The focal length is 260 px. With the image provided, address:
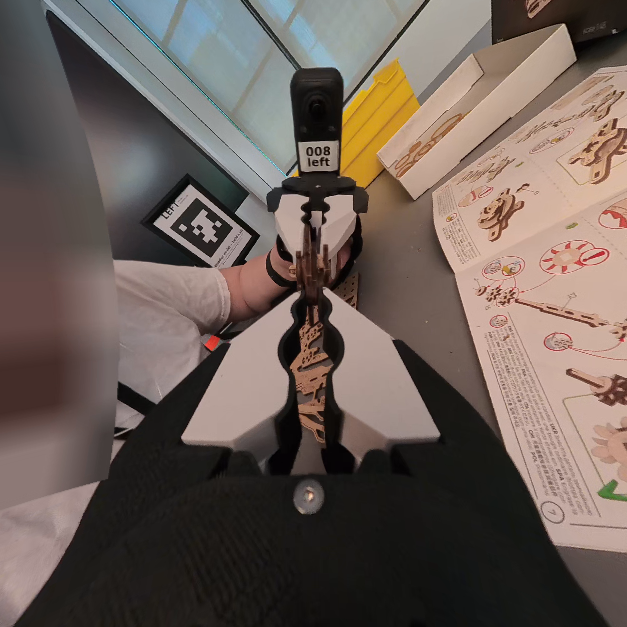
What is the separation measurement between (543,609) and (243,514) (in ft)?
0.155

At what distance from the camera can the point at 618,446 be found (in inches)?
3.65

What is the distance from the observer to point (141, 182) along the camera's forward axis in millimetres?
1335

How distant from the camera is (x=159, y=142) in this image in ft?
4.166

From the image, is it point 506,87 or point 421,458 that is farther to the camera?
point 506,87

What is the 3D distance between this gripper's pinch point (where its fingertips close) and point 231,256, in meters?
0.876

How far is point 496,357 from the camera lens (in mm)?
140

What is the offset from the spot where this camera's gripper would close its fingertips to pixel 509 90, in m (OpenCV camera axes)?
(0.187, -0.198, 0.095)

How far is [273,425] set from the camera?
0.069m

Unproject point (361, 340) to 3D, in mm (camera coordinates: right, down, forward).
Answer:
(17, 10, 96)

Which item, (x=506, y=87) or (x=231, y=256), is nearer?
(x=506, y=87)

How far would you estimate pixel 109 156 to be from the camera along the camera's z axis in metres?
1.273

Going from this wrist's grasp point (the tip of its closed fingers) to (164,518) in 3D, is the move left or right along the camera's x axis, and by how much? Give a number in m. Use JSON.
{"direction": "left", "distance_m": 0.025}

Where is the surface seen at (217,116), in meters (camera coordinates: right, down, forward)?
(-0.877, -1.795, 2.400)

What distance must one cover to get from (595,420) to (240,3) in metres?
3.182

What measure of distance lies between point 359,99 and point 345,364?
676mm

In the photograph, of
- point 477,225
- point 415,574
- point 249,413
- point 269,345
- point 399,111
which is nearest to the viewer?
point 415,574

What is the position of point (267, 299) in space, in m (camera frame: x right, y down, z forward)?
(-0.081, -0.024, 0.460)

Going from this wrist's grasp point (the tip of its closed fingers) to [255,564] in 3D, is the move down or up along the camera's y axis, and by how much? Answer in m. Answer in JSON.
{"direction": "down", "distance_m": 0.053}

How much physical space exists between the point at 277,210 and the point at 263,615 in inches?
8.31

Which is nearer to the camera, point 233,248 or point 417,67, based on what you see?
point 233,248

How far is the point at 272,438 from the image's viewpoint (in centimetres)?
7.1

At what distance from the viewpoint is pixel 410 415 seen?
6.9 centimetres

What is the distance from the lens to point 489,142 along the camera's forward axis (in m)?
0.267

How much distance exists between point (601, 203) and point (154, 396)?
1.405 ft

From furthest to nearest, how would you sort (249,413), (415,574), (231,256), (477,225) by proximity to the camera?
(231,256) > (477,225) > (249,413) > (415,574)

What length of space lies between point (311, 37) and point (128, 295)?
9.337ft
